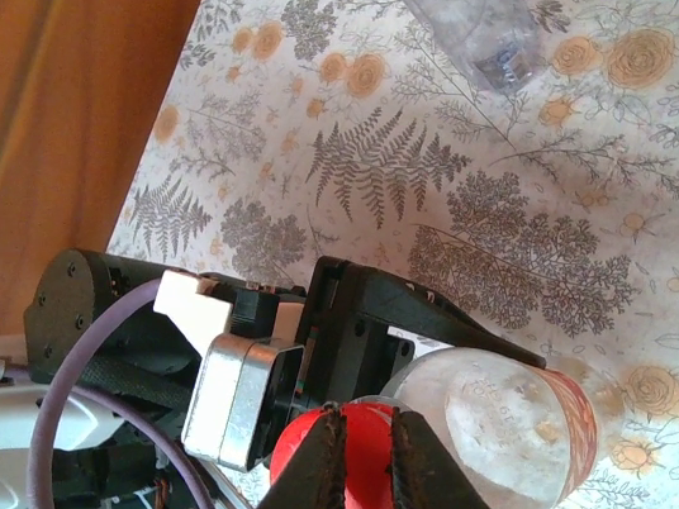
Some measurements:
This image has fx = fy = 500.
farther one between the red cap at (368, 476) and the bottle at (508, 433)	the bottle
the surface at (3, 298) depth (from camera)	25.8 inches
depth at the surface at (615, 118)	12.1 inches
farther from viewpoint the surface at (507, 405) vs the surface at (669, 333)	the surface at (669, 333)
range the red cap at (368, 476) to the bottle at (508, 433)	2.9 inches
